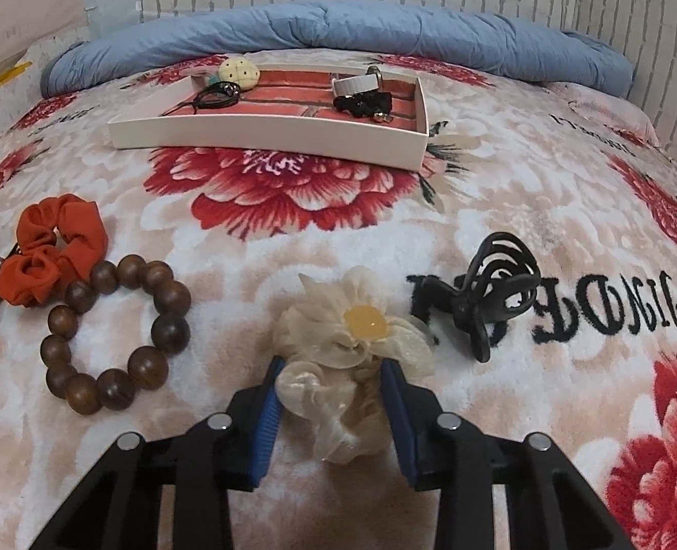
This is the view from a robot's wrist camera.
range to the white tray at (255, 138) = 24.3 cm.
the rolled blue quilt at (332, 28) depth estimate = 61.0 cm.
farther item, pixel (570, 207) vs pixel (130, 312) = Pixel (570, 207).
sensor-to-pixel (153, 419) distance = 10.4 cm.
pixel (331, 312) range from camera = 11.8 cm.
depth at pixel (444, 79) = 44.0 cm.
pixel (392, 497) distance from lens = 8.9 cm.
